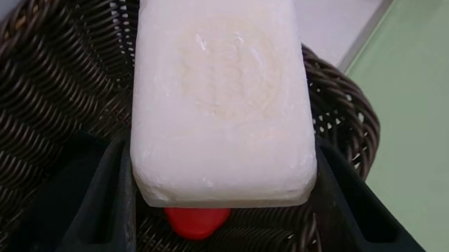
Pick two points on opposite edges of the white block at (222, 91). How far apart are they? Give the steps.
Real size ≈ 6.0 cm
Endpoints: (134, 91), (307, 91)
Size in the image = 307 - 134 = 173 px
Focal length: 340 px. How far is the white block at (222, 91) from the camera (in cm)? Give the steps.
Depth = focal length * real size / size in the image = 340 * 6.0 / 173 = 11.8 cm
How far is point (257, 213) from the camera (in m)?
0.21
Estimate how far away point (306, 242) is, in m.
0.16
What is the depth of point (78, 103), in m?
0.24
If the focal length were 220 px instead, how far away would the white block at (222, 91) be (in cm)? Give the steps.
Depth = focal length * real size / size in the image = 220 * 6.0 / 173 = 7.6 cm
